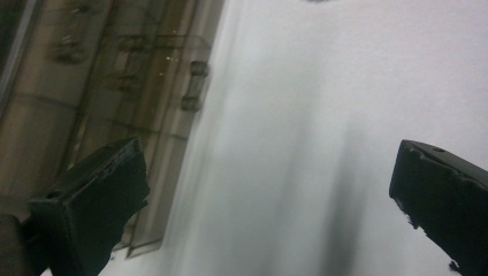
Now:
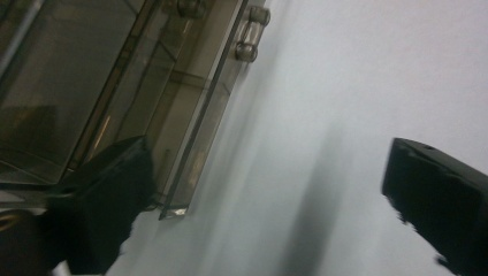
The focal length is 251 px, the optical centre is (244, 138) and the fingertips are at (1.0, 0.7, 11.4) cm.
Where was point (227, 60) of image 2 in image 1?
[177, 113]
